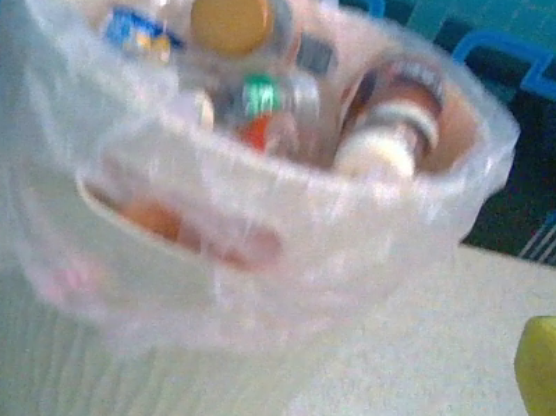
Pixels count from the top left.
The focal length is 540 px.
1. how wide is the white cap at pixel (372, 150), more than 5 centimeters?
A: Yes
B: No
B
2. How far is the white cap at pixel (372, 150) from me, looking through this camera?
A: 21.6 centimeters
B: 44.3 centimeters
A
